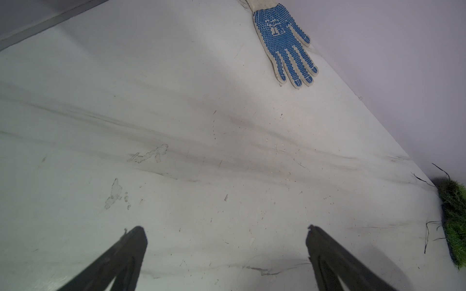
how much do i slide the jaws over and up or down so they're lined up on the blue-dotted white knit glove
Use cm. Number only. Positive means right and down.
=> +10.3, -13.5
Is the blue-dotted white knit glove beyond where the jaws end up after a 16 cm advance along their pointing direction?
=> yes
